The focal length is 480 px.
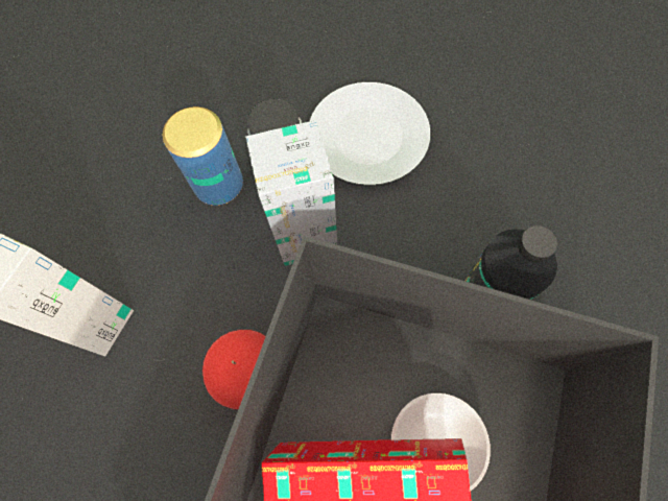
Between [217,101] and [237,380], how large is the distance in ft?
1.354

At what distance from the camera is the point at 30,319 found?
424 millimetres

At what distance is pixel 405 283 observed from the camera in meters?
0.442

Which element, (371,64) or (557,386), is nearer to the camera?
(557,386)

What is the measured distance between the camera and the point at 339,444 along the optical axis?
442mm

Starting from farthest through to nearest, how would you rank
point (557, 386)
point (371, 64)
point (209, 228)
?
point (371, 64), point (209, 228), point (557, 386)

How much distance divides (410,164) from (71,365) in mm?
479

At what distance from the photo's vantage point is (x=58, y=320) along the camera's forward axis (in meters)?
0.460

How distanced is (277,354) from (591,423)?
0.296 m

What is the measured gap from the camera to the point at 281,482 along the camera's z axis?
0.404 metres

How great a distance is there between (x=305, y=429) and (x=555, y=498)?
25.8 centimetres

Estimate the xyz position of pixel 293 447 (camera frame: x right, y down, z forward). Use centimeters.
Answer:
(-3.7, 18.2, 44.4)

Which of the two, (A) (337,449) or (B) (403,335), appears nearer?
(A) (337,449)

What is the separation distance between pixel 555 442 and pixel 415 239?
27.0 centimetres

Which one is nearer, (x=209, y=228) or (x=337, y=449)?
(x=337, y=449)

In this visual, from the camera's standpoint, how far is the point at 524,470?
50.1 cm

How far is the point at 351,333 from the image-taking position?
1.835ft

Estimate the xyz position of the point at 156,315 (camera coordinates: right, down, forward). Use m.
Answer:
(-0.214, 0.078, 0.577)

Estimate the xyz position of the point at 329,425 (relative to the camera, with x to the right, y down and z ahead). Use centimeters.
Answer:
(-0.5, 19.0, 52.3)

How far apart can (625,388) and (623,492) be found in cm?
8.1

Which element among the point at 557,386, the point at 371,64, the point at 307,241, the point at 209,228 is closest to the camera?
the point at 307,241

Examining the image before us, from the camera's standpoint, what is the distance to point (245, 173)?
647mm

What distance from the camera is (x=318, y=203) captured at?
466mm
